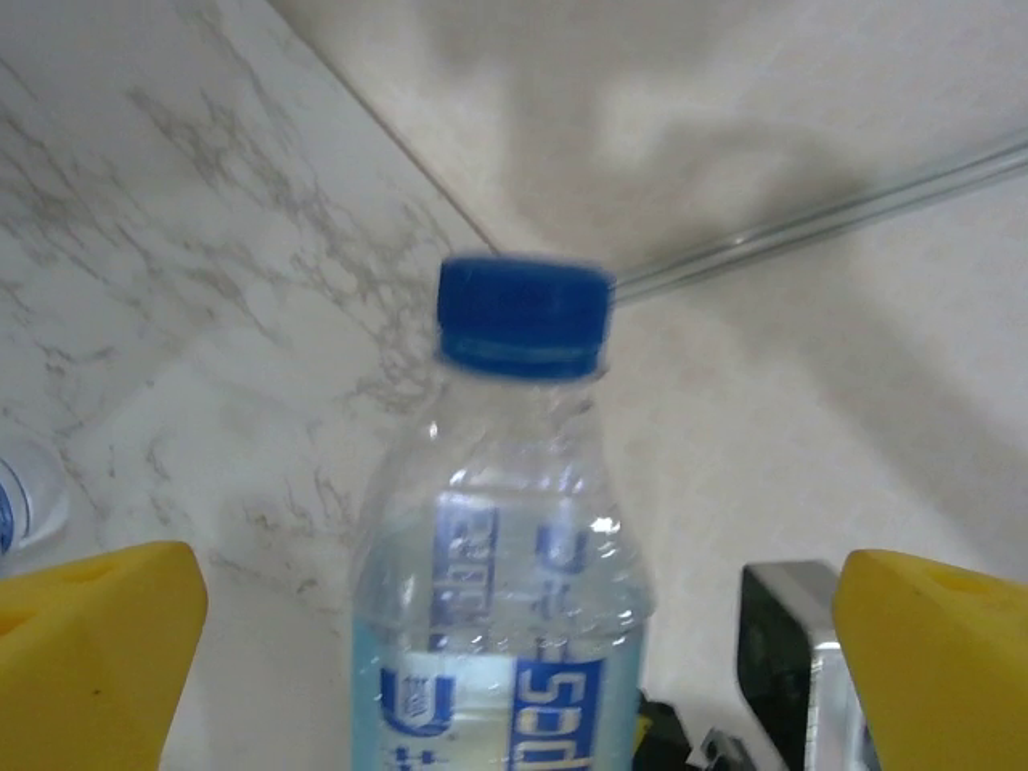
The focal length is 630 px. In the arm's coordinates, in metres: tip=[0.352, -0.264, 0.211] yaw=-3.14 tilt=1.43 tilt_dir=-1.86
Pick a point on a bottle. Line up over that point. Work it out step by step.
Bottle: at (34, 490)
Spot straight below the gripper: left of the image
Gap right in the image ≈ -0.005 m (measured in the arm's xy plane; from this camera angle, the point appears right of the landing spot)
Gap up in the image ≈ 0.053 m
Image right, in the arm's axes = (cos(yaw), sin(yaw)) = (cos(-3.14), sin(-3.14)) = (-1.000, -0.002)
Image up, in the arm's axes = (-sin(yaw), cos(yaw)) = (0.002, -1.000)
Move = gap right · image right + gap up · image up = -0.005 · (-1.000, -0.002) + 0.053 · (0.002, -1.000) = (0.005, -0.053) m
New position = tip + move = (0.352, -0.264) + (0.005, -0.053) = (0.357, -0.317) m
Length of the move = √(0.005² + (-0.053)²) = 0.053 m
Already lined up (within 0.02 m)? 0.053 ≥ 0.02, so no
